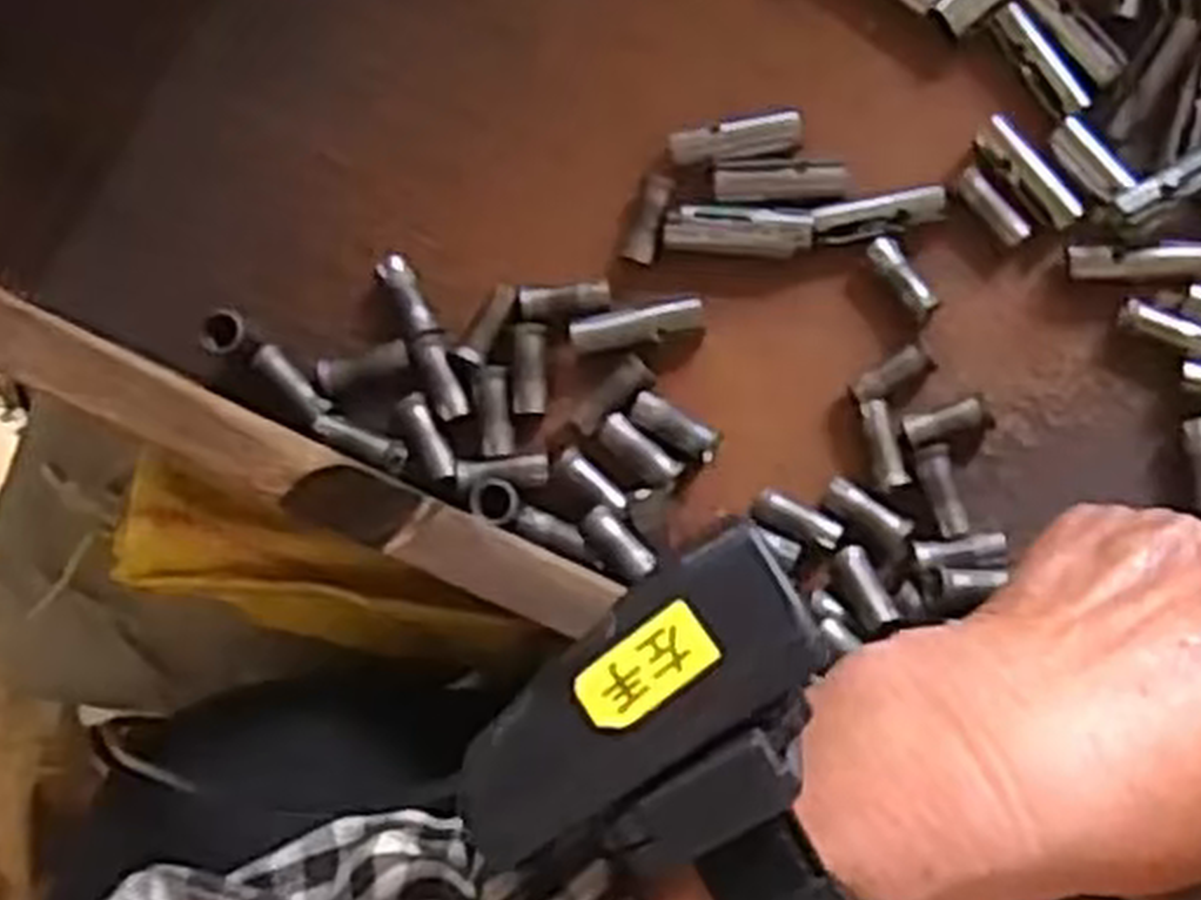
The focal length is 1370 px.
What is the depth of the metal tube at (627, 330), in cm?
37.4
